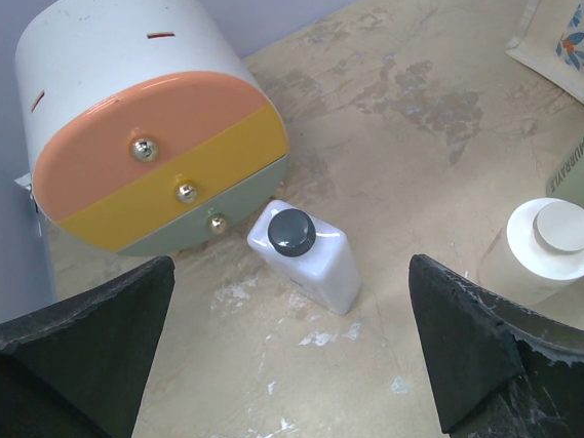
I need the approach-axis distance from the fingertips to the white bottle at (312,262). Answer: 3.5 inches
